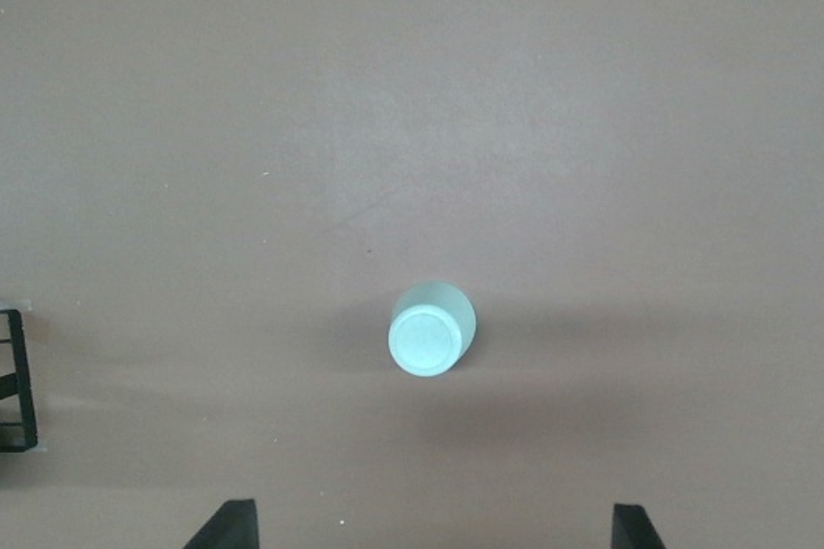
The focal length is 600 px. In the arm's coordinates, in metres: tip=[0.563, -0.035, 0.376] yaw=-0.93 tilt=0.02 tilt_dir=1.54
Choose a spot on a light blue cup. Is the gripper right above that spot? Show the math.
Light blue cup: pixel (434, 321)
Spot straight below the gripper: (470, 329)
Gap right in the picture: about -0.026 m
Gap up in the picture: about 0.013 m
Picture right, in the arm's axes = (cos(yaw), sin(yaw)) = (cos(-0.93), sin(-0.93)) = (0.598, -0.802)
Picture up, in the arm's axes = (-sin(yaw), cos(yaw)) = (0.802, 0.598)
Move = gap right * picture right + gap up * picture up = -0.026 * (0.598, -0.802) + 0.013 * (0.802, 0.598) = (-0.005, 0.029) m
Goal = tip + move = (0.563, -0.035) + (-0.005, 0.029) = (0.558, -0.006) m
Distance to move = sqrt((-0.005)^2 + 0.029^2) = 0.029 m
Lined up (within 0.02 m)? 0.029 >= 0.02, so no
